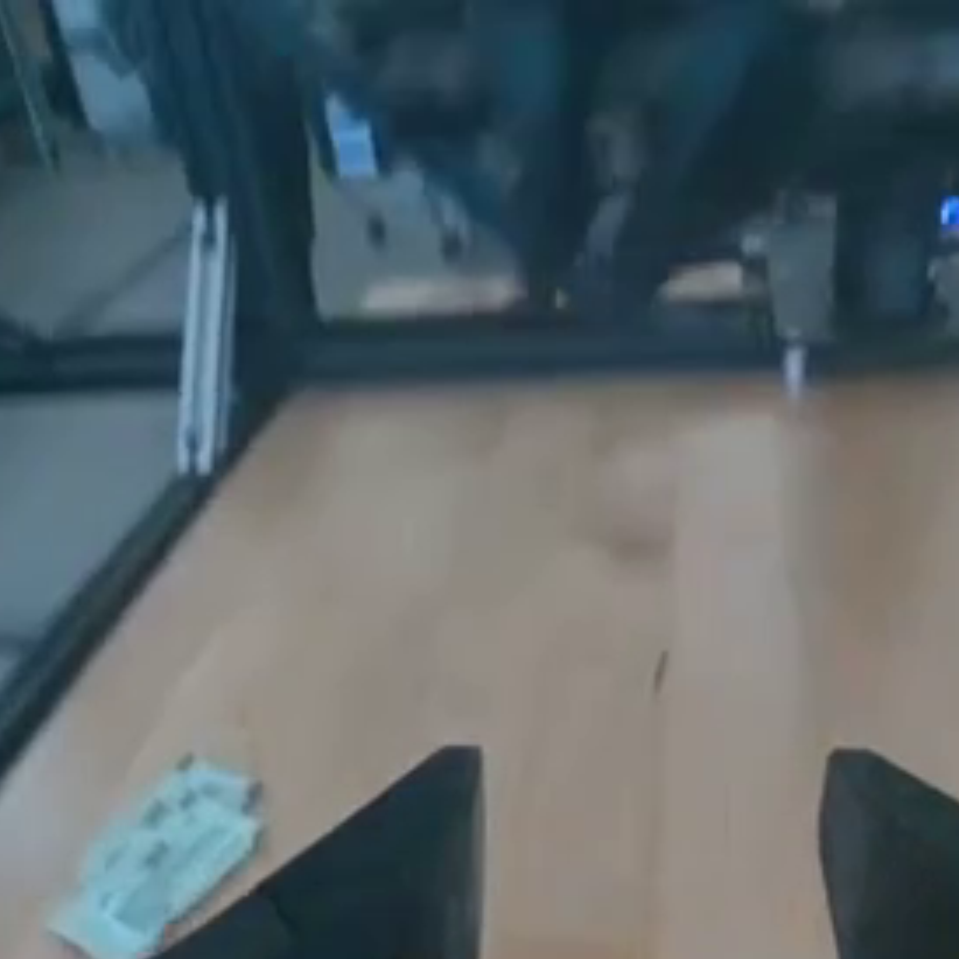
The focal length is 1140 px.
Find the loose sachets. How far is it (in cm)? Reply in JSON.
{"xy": [155, 859], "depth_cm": 35.9}
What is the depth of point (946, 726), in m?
0.381
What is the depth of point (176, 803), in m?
0.381
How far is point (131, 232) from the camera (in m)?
4.364
